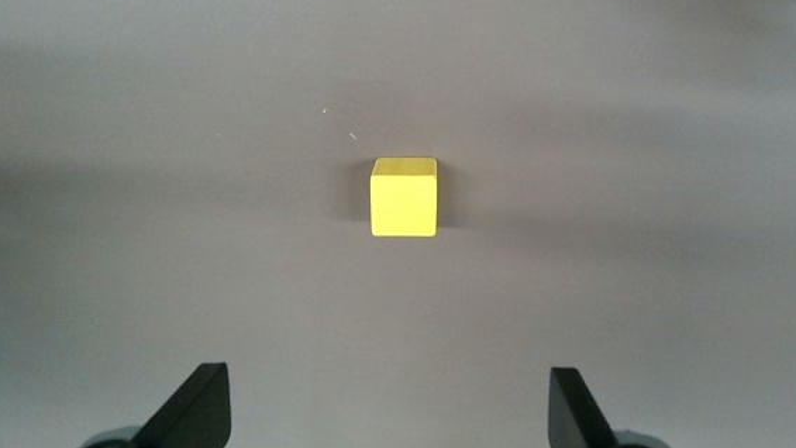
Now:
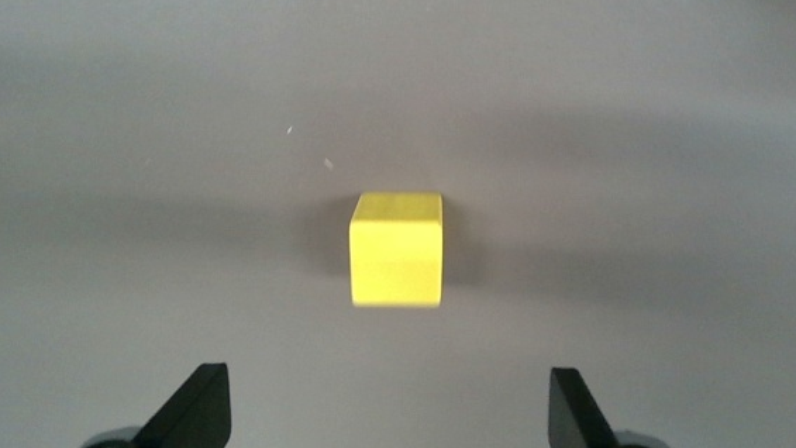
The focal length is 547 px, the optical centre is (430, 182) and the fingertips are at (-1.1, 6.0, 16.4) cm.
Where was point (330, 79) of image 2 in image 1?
[354, 74]
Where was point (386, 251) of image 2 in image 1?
[397, 197]
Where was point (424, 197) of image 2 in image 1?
[425, 160]
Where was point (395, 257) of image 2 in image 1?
[404, 201]
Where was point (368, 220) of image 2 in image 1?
[383, 174]
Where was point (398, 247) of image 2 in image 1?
[405, 194]
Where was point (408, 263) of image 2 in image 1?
[413, 205]
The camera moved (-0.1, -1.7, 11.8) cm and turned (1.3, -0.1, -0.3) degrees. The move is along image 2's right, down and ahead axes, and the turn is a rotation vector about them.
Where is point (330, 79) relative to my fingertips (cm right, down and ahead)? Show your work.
Match in image 1: (354, 74)
Lens distortion: small
Corrected for the turn = (354, 74) rotated by (-1.3, 0.1, 0.3) degrees = (356, 86)
Shift in x = 356 - 330 = 26 px
Pixels from centre = 356 - 430 = -74 px
Depth = (focal length * move right - pixels from centre * move ahead) / shift = (547 * (-0.1) - (-74) * 11.8) / 26 = (-54.7 - (-873.2)) / 26 = 818.5 / 26 = 31.5 cm
Right of the camera = (x - centre x) * depth / focal length = (330 - 430) * 31.5 / 547 = -5.8 cm
Down from the camera = (y - centre y) * depth / focal length = (79 - 182) * 31.5 / 547 = -5.9 cm
From the fingertips = (right, down, depth) - fingertips = (-5.8, -5.9, 31.5) - (-1.1, 6.0, 16.4) = (-4.7, -11.9, 15.1) cm
Between the fingers? no
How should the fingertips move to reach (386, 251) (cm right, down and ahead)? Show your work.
Match in image 1: (397, 197)
Lens distortion: small
Corrected for the turn = (397, 197) rotated by (-1.3, 0.1, 0.3) degrees = (398, 209)
Shift in y = 209 - 251 = -42 px
Pixels from centre = 209 - 182 = 27 px
Depth = (focal length * move down - pixels from centre * move ahead) / shift = (547 * (-1.7) - 27 * 11.8) / (-42) = (-929.9 - 318.6) / (-42) = -1248.5 / (-42) = 29.7 cm
Right of the camera = (x - centre x) * depth / focal length = (386 - 430) * 29.7 / 547 = -2.4 cm
Down from the camera = (y - centre y) * depth / focal length = (251 - 182) * 29.7 / 547 = 3.7 cm
From the fingertips = (right, down, depth) - fingertips = (-2.4, 3.7, 29.7) - (-1.1, 6.0, 16.4) = (-1.3, -2.3, 13.3) cm
Between the fingers? no
